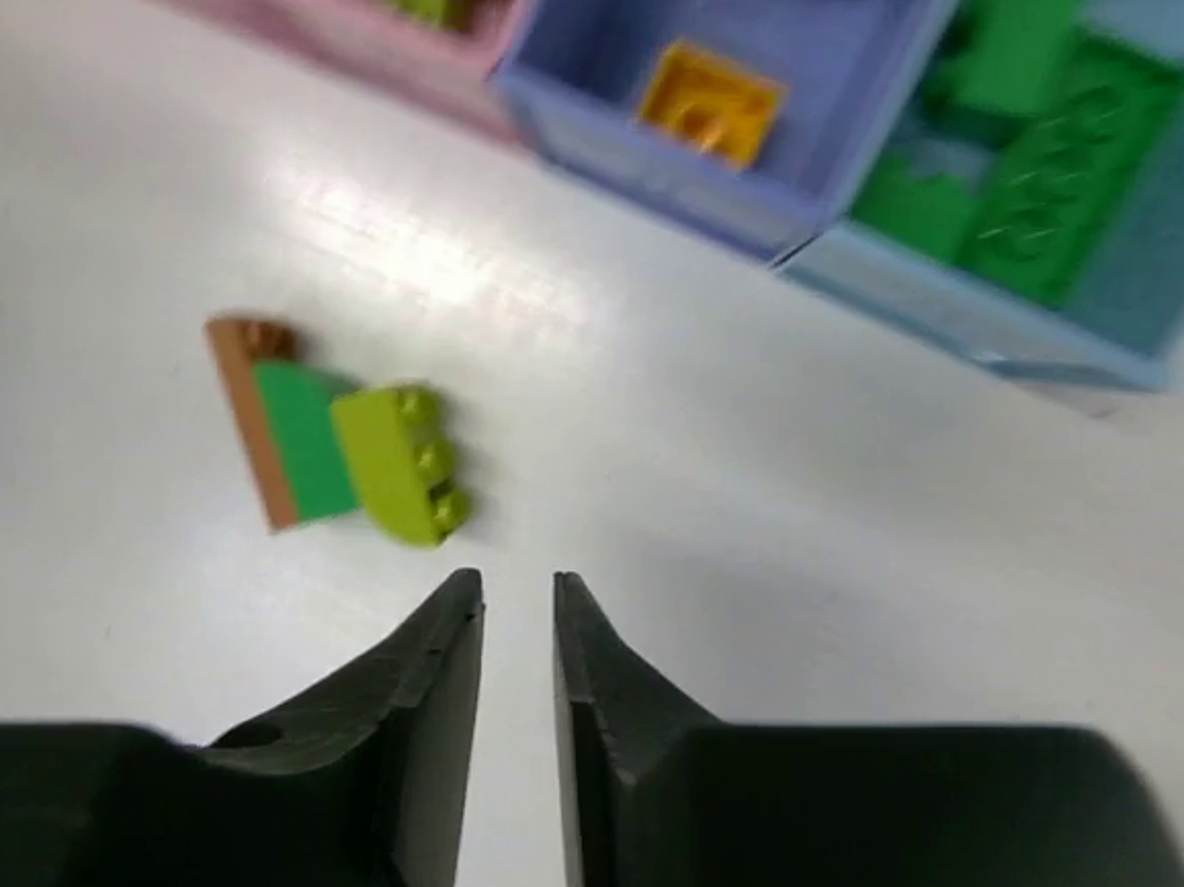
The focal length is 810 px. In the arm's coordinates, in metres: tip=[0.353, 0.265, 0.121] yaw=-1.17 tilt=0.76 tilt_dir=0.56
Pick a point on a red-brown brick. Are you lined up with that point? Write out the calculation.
Red-brown brick: pixel (246, 410)
Where the gripper would land if it went straight down: (579, 507)
Error right in the picture ≈ -0.092 m
Error up in the picture ≈ 0.030 m
Picture right, in the arm's axes = (cos(yaw), sin(yaw)) = (cos(-1.17), sin(-1.17)) = (0.390, -0.921)
Picture up, in the arm's axes = (-sin(yaw), cos(yaw)) = (0.921, 0.390)
Move = error right · picture right + error up · picture up = -0.092 · (0.390, -0.921) + 0.030 · (0.921, 0.390) = (-0.008, 0.096) m
Target = tip + move = (0.353, 0.265) + (-0.008, 0.096) = (0.345, 0.361) m
Distance to move = √((-0.008)² + 0.096²) = 0.096 m
Lined up (within 0.02 m)? 0.096 ≥ 0.02, so no
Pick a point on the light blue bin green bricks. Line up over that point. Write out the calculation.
Light blue bin green bricks: pixel (1021, 166)
Where the gripper would land if it went straight down: (579, 507)
Error right in the picture ≈ 0.110 m
Error up in the picture ≈ 0.091 m
Picture right, in the arm's axes = (cos(yaw), sin(yaw)) = (cos(-1.17), sin(-1.17)) = (0.390, -0.921)
Picture up, in the arm's axes = (-sin(yaw), cos(yaw)) = (0.921, 0.390)
Move = error right · picture right + error up · picture up = 0.110 · (0.390, -0.921) + 0.091 · (0.921, 0.390) = (0.127, -0.066) m
Target = tip + move = (0.353, 0.265) + (0.127, -0.066) = (0.480, 0.199) m
Distance to move = √(0.127² + (-0.066)²) = 0.143 m
Already lined up (within 0.02 m)? 0.143 ≥ 0.02, so no
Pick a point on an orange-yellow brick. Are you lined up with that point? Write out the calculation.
Orange-yellow brick: pixel (711, 105)
Where the gripper would land if it went straight down: (579, 507)
Error right in the picture ≈ 0.037 m
Error up in the picture ≈ 0.109 m
Picture right, in the arm's axes = (cos(yaw), sin(yaw)) = (cos(-1.17), sin(-1.17)) = (0.390, -0.921)
Picture up, in the arm's axes = (-sin(yaw), cos(yaw)) = (0.921, 0.390)
Move = error right · picture right + error up · picture up = 0.037 · (0.390, -0.921) + 0.109 · (0.921, 0.390) = (0.115, 0.008) m
Target = tip + move = (0.353, 0.265) + (0.115, 0.008) = (0.468, 0.273) m
Distance to move = √(0.115² + 0.008²) = 0.115 m
Lined up (within 0.02 m)? 0.115 ≥ 0.02, so no
